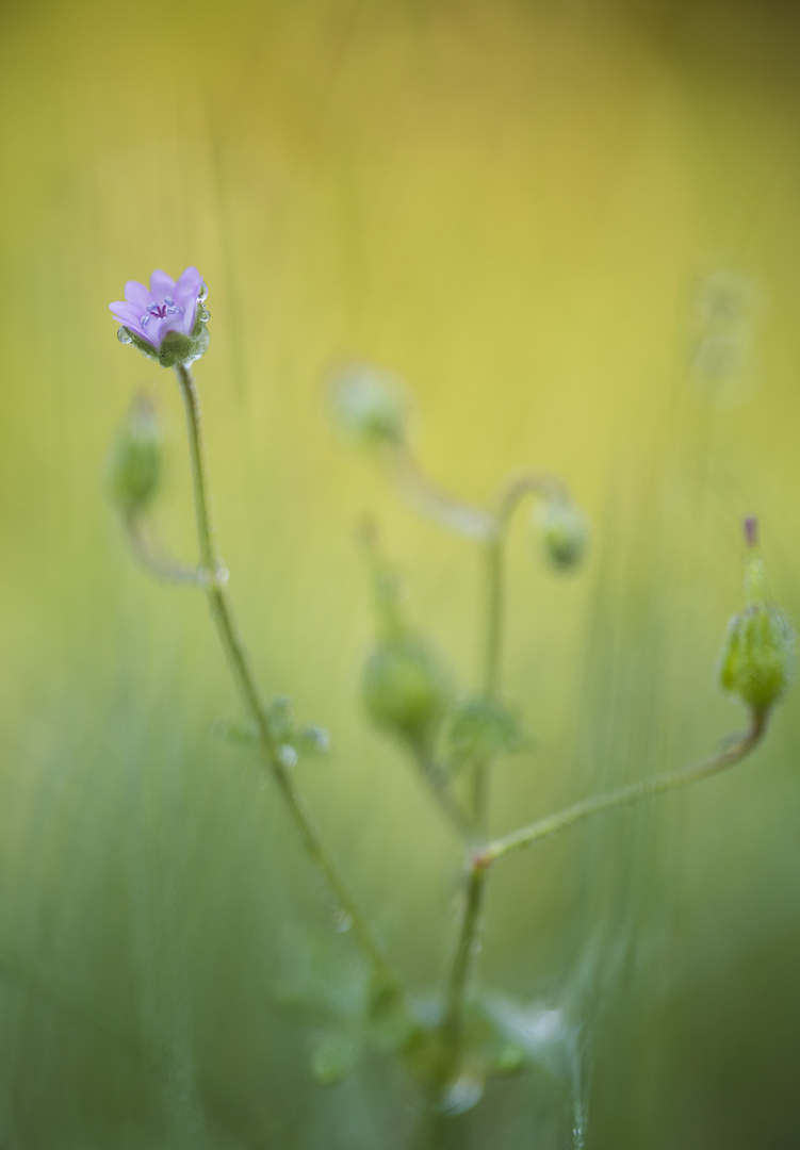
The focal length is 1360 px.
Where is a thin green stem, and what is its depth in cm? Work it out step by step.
Position in the image: (248, 682)
Opposite edges: (175, 370), (387, 976)
Size in pixels = sqrt((387 - 175)^2 + (976 - 370)^2) = 642 px
Real size ≈ 4.3 cm
Distance = focal length * real size / size in pixels = 1360 * 4.3 / 642 = 9.1 cm
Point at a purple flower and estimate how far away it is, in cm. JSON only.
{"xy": [160, 306], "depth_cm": 8.8}
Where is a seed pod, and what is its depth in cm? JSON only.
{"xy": [405, 689], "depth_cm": 10.4}
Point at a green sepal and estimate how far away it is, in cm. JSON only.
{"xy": [175, 345], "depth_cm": 8.6}
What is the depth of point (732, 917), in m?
0.14
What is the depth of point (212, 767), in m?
0.13
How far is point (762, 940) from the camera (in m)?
0.14
